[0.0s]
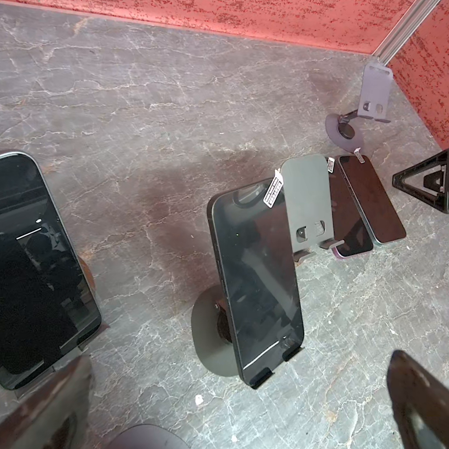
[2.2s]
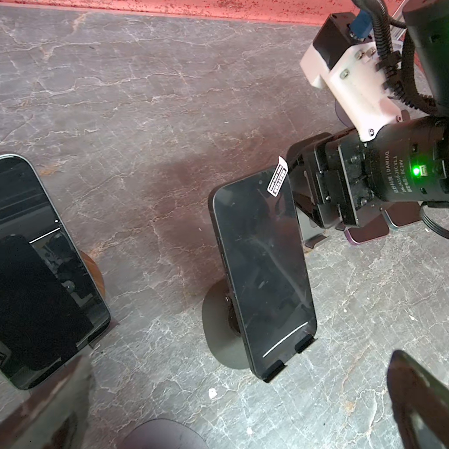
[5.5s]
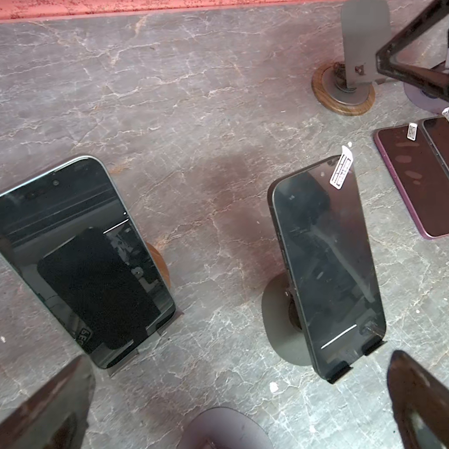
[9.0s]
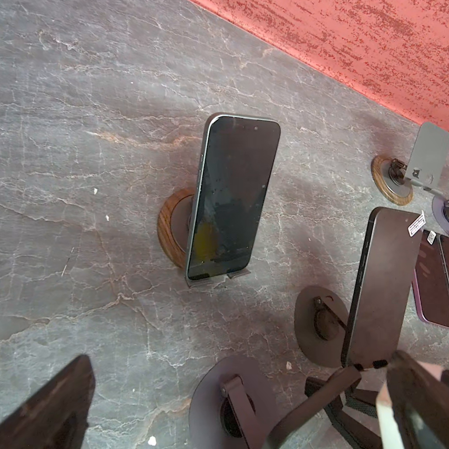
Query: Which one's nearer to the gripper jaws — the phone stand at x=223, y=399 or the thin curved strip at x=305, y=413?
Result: the thin curved strip
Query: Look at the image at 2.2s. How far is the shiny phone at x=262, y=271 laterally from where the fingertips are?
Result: right: 0.019 m
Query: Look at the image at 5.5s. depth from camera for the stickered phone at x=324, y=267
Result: 0.211 m
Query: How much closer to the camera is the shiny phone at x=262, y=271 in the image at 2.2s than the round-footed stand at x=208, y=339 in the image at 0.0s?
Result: 0.067 m
